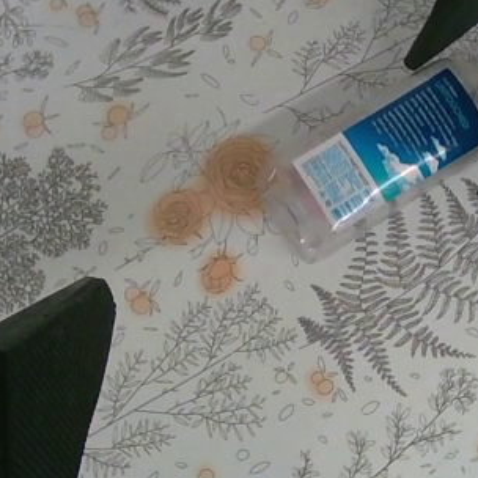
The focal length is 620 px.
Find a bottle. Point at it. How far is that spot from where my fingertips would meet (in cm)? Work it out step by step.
Where the fingertips would meet: at (299, 292), depth ≈ 14.9 cm
Bottle: at (334, 183), depth ≈ 29.3 cm
Ahead = object depth − fingertip depth = 29.3 − 14.9 = 14.4 cm
Right of the fingertips ≈ 1.8 cm
Down from the fingertips ≈ -3.4 cm
Straight-line distance = √(ahead² + right² + down²) = √(14.4² + 1.8² + (-3.4)²) = 14.9 cm
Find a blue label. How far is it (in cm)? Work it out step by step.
Position in the image: (428, 128)
Opposite edges: (365, 167), (472, 101)
Apparent size = √((472 − 365)² + (167 − 101)²) = 126 px
Actual size ≈ 6.2 cm
Depth = focal length × actual size / apparent size = 620 × 6.2 / 126 = 30.5 cm
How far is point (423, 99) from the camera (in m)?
0.297
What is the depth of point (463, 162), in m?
0.299
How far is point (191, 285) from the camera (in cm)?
33.9
